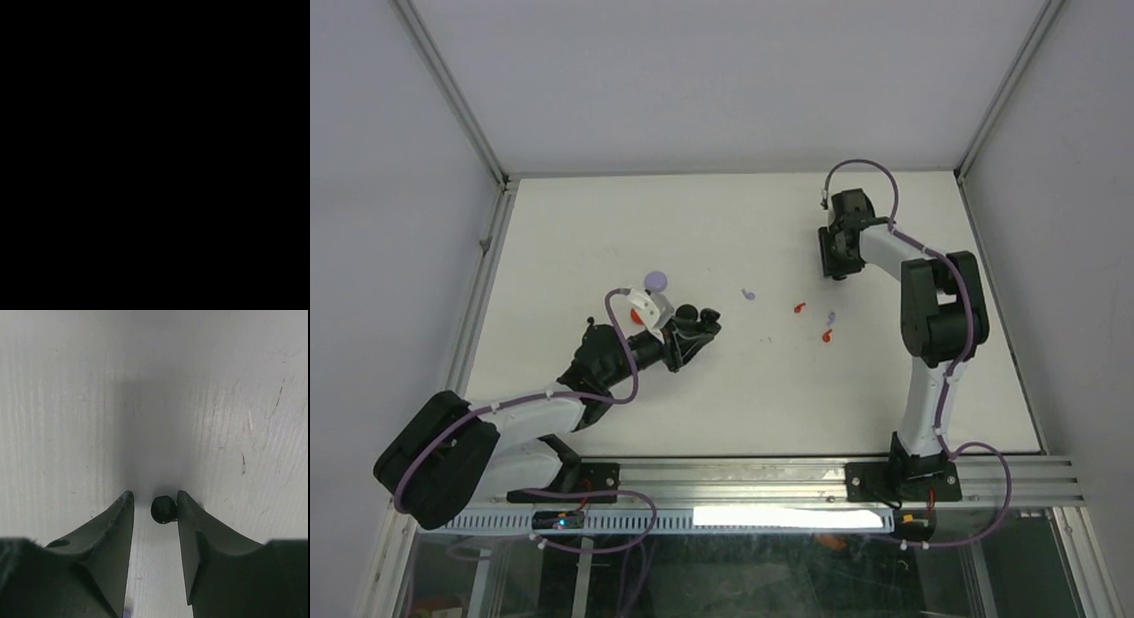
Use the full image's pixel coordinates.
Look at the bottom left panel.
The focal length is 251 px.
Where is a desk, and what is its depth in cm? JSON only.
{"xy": [49, 406], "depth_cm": 13.3}
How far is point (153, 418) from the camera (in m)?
0.136
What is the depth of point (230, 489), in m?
0.152
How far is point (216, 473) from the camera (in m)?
0.149
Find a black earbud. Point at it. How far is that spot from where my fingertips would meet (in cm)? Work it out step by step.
Where the fingertips would meet: pixel (155, 495), depth ≈ 14.9 cm
Black earbud: pixel (163, 509), depth ≈ 14.8 cm
Forward = object depth - fingertip depth = 14.8 - 14.9 = -0.1 cm
Right of the fingertips ≈ 0.4 cm
Down from the fingertips ≈ 0.8 cm
Straight-line distance = sqrt(forward^2 + right^2 + down^2) = sqrt((-0.1)^2 + 0.4^2 + 0.8^2) = 0.9 cm
